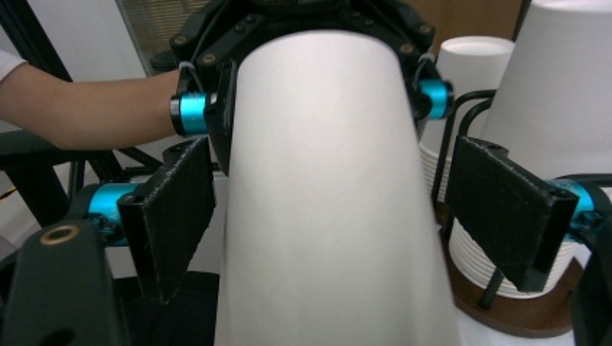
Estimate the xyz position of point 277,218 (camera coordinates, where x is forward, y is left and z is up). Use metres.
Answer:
(0.080, 0.007, -0.012)

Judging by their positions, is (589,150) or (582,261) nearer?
(589,150)

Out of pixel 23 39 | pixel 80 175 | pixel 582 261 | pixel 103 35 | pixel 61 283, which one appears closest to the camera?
pixel 61 283

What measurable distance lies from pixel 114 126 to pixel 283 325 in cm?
33.2

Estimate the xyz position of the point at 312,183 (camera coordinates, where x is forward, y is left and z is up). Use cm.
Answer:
(8.0, -0.2, -0.3)

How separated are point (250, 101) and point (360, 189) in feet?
0.145

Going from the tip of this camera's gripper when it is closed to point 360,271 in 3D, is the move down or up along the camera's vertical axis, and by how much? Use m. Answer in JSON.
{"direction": "down", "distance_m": 0.017}

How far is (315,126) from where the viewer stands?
3.30 inches

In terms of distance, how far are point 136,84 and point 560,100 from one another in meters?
0.348

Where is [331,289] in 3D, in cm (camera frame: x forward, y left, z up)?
(7.3, -0.6, -2.7)

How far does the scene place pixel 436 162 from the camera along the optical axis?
283mm

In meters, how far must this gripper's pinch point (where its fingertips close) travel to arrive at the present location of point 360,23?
0.090

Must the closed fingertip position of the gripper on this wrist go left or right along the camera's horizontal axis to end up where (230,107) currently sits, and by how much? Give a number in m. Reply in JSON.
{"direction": "left", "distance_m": 0.035}

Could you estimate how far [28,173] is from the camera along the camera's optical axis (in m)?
0.456

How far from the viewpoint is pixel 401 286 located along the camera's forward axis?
7.5 cm

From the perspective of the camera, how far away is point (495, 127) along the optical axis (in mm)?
180

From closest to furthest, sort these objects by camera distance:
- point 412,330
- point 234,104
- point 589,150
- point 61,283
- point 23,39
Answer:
1. point 61,283
2. point 412,330
3. point 234,104
4. point 589,150
5. point 23,39

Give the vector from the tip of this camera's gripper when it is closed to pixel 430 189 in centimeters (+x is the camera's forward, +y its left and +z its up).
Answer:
(19.1, -11.3, -1.0)

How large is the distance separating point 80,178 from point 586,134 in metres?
1.639

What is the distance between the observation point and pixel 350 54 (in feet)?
0.302

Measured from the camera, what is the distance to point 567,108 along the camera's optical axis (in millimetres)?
145

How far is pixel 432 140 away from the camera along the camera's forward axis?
0.929ft

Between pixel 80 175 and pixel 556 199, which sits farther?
pixel 80 175

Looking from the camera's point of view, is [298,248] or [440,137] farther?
[440,137]

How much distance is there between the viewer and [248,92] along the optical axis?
99 millimetres

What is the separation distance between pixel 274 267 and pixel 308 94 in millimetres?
47

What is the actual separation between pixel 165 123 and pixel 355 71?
28.5cm
